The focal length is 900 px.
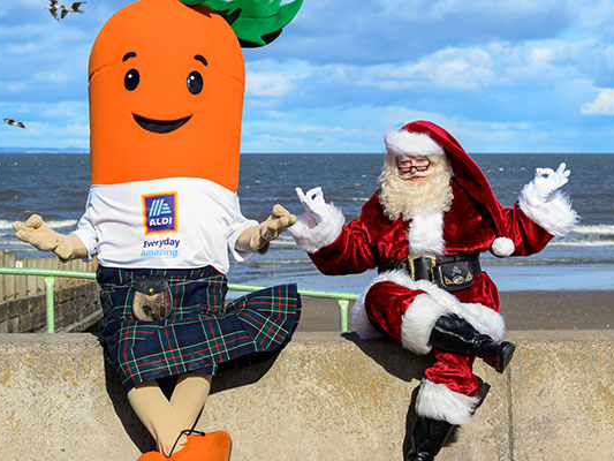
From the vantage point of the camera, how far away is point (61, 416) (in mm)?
3215

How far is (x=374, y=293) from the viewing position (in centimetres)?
329

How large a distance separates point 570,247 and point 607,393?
1808cm

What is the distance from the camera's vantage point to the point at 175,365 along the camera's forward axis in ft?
9.99

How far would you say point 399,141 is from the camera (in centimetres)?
349

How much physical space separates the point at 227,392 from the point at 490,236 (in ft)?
3.72

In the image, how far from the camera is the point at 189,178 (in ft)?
10.9

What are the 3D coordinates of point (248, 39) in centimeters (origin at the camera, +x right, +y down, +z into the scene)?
(-24, -79, 374)

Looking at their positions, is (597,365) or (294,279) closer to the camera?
(597,365)

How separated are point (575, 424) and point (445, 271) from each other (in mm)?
724

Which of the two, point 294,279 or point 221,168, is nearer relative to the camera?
point 221,168

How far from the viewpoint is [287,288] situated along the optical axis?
3329 mm

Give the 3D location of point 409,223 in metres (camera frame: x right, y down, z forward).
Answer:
(0.39, -0.03, 3.42)

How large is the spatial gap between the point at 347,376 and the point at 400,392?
0.20m

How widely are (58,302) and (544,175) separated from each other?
5.99 m

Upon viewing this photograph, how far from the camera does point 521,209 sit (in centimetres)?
343

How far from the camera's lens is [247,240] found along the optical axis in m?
3.34

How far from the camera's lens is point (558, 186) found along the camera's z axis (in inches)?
132

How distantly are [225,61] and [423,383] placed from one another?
1.45m

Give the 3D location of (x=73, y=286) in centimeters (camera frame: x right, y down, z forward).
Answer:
(-234, 56, 897)
